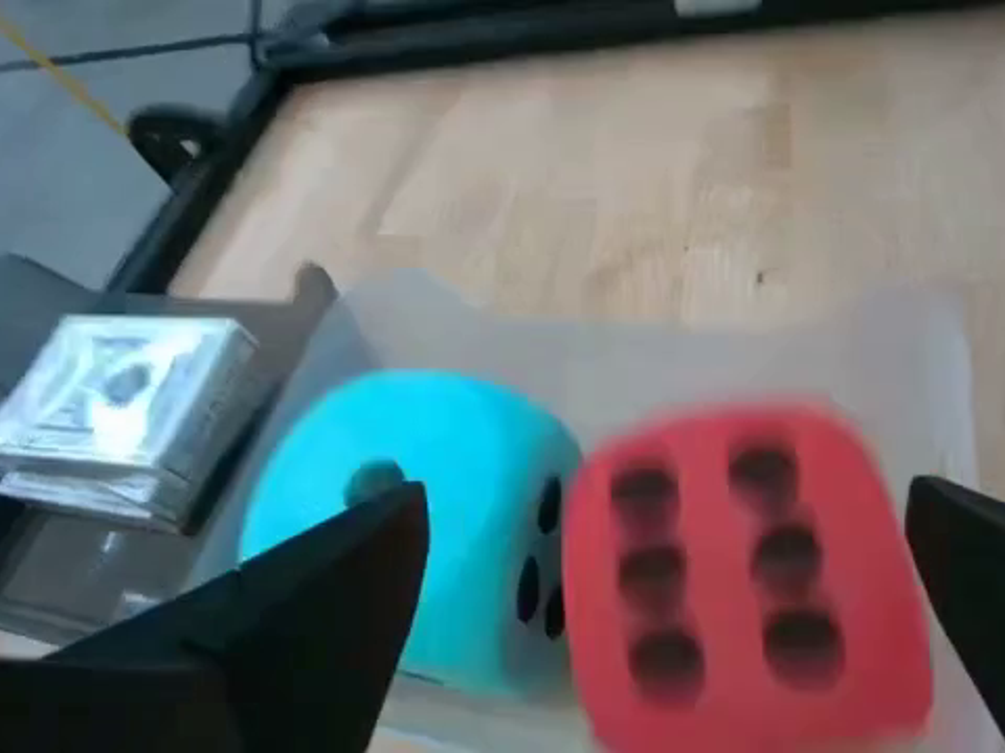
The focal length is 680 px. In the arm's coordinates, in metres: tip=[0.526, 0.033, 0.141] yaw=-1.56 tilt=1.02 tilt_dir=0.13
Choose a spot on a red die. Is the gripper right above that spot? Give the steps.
Red die: pixel (750, 645)
Spot straight below the gripper: (690, 607)
Error right in the image: about 0.012 m
Error up in the image: about -0.008 m
Image right, in the arm's axes = (cos(yaw), sin(yaw)) = (cos(-1.56), sin(-1.56)) = (0.011, -1.000)
Image up, in the arm's axes = (-sin(yaw), cos(yaw)) = (1.000, 0.011)
Move = error right * image right + error up * image up = 0.012 * (0.011, -1.000) + (-0.008) * (1.000, 0.011) = (-0.008, -0.012) m
Target = tip + move = (0.526, 0.033) + (-0.008, -0.012) = (0.518, 0.021) m
Distance to move = sqrt((-0.008)^2 + (-0.012)^2) = 0.014 m
Lined up (within 0.02 m)? 0.014 < 0.02, so yes
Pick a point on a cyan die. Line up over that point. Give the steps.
Cyan die: pixel (472, 440)
Spot straight below the gripper: (690, 607)
Error right in the image: about -0.053 m
Error up in the image: about 0.048 m
Image right, in the arm's axes = (cos(yaw), sin(yaw)) = (cos(-1.56), sin(-1.56)) = (0.011, -1.000)
Image up, in the arm's axes = (-sin(yaw), cos(yaw)) = (1.000, 0.011)
Move = error right * image right + error up * image up = -0.053 * (0.011, -1.000) + 0.048 * (1.000, 0.011) = (0.047, 0.054) m
Target = tip + move = (0.526, 0.033) + (0.047, 0.054) = (0.573, 0.087) m
Distance to move = sqrt(0.047^2 + 0.054^2) = 0.072 m
Lined up before moving (within 0.02 m)? 0.072 >= 0.02, so no
